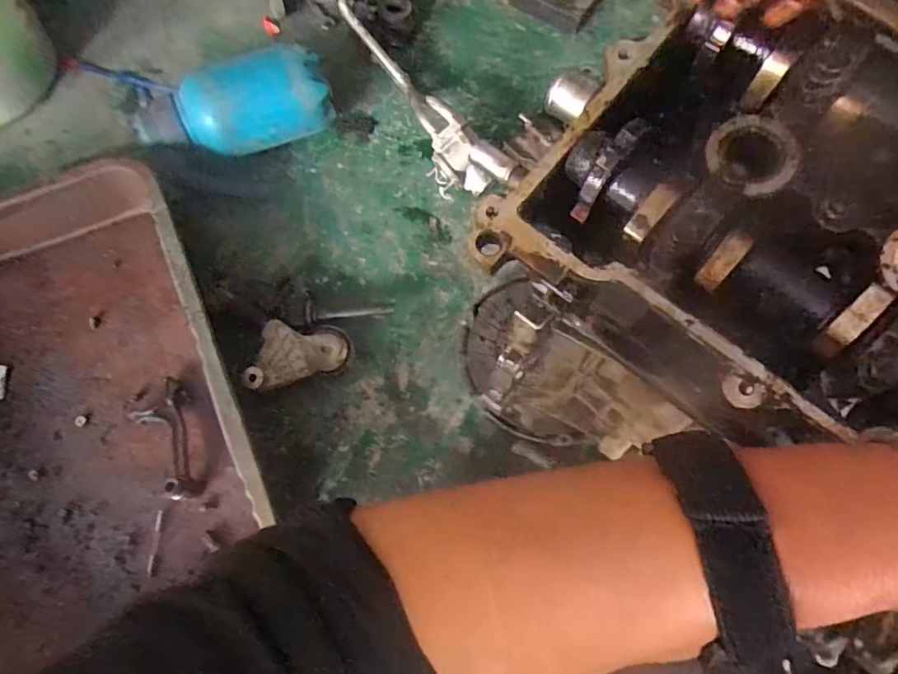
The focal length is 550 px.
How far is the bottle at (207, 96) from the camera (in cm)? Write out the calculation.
Endpoints: (76, 68), (305, 48)
True size: about 35.0 cm
Apparent size = sqrt((305 - 76)^2 + (68 - 48)^2) = 230 px
Distance = focal length * true size / apparent size = 550 * 35.0 / 230 = 83.7 cm
